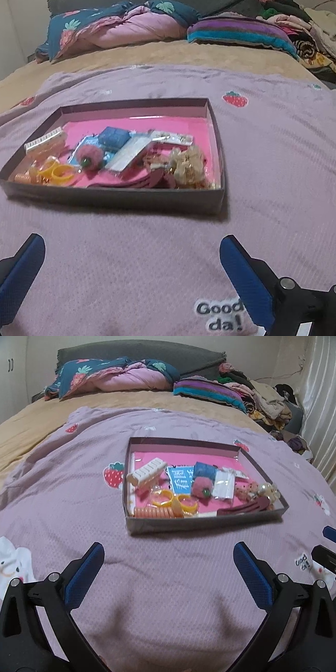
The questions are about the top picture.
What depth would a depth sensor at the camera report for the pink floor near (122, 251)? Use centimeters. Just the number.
20.0

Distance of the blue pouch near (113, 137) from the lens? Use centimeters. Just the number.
31.3

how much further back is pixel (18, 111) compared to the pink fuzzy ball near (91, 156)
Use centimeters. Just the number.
19.9

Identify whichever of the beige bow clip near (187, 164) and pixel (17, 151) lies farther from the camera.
pixel (17, 151)

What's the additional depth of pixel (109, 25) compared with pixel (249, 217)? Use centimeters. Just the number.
85.9

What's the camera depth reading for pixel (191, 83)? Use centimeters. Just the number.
52.7

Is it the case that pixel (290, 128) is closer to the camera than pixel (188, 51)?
yep

